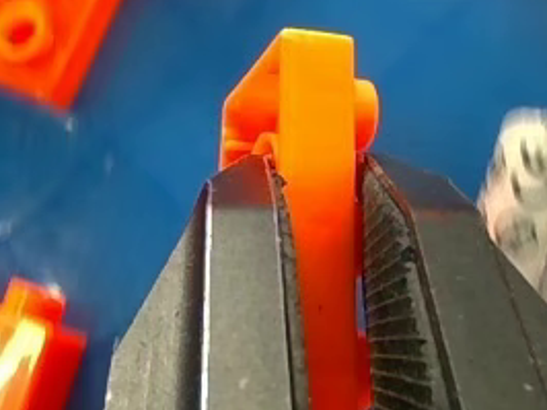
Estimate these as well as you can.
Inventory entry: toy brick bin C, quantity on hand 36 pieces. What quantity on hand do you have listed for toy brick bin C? 36 pieces.
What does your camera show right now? I see an orange plastic piece held between my dark gripper jaws, with other orange pieces and a blurry whitish object around it on a blue background.
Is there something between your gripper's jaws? Yes, there is.
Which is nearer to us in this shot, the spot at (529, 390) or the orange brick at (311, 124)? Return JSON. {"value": "spot at (529, 390)"}
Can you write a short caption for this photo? A dark gripper holds an orange plastic piece above a blue surface.
